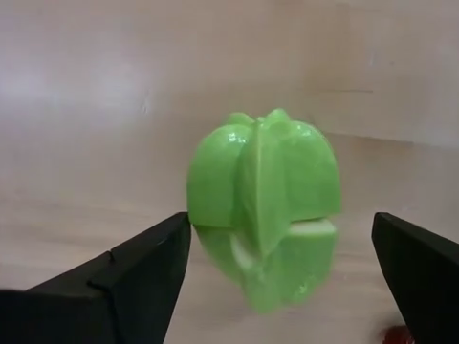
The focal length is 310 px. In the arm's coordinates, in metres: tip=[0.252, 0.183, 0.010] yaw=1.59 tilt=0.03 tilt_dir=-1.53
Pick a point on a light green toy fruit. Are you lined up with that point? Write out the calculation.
Light green toy fruit: at (263, 190)
Going straight down, the gripper lands at: (288, 229)
Error right in the image ~ -0.009 m
Error up in the image ~ 0.021 m
Image right, in the arm's axes = (cos(yaw), sin(yaw)) = (cos(1.59), sin(1.59)) = (-0.019, 1.000)
Image up, in the arm's axes = (-sin(yaw), cos(yaw)) = (-1.000, -0.019)
Move = error right * image right + error up * image up = -0.009 * (-0.019, 1.000) + 0.021 * (-1.000, -0.019) = (-0.021, -0.009) m
Goal = tip + move = (0.252, 0.183) + (-0.021, -0.009) = (0.231, 0.174) m
Length of the move = sqrt((-0.021)**2 + (-0.009)**2) = 0.023 m
Lined up (within 0.02 m)? 0.023 >= 0.02, so no
